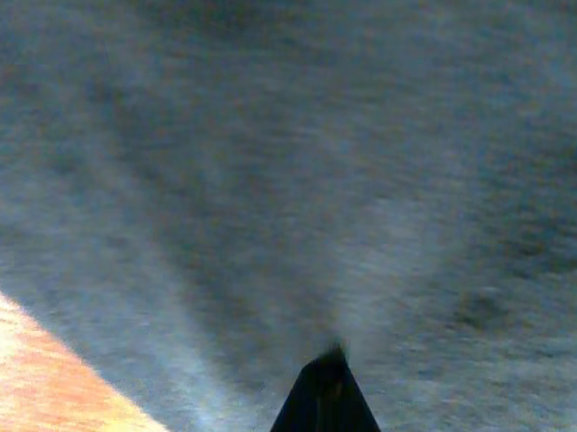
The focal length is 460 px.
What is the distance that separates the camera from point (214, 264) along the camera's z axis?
0.094 meters

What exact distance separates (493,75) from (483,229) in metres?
0.030

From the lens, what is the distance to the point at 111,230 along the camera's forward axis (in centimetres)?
9.2

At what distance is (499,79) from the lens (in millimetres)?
67

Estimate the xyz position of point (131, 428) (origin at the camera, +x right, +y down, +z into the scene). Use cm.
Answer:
(-4.1, 5.5, 12.0)

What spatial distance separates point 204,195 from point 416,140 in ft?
0.130

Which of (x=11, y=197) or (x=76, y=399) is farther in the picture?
(x=76, y=399)

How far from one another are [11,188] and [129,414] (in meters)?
0.064

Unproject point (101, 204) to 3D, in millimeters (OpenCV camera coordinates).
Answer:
(-35, -2, 89)

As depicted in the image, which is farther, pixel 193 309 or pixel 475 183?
pixel 193 309

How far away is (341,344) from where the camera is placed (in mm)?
101

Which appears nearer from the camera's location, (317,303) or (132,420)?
(317,303)

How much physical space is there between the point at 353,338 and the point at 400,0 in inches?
2.70

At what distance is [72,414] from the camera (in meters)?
0.116

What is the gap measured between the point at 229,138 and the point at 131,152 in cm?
1.8

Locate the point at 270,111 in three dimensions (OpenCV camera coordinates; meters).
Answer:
(-0.003, -0.017, 0.076)

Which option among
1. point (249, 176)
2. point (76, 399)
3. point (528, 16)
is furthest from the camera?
point (76, 399)

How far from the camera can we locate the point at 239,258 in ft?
0.306

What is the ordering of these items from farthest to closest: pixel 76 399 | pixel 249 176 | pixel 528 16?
pixel 76 399
pixel 249 176
pixel 528 16

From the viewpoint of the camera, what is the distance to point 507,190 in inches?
3.11

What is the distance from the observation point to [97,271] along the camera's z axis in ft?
0.319

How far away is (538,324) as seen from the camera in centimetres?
9.0

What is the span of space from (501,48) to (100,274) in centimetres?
8.6
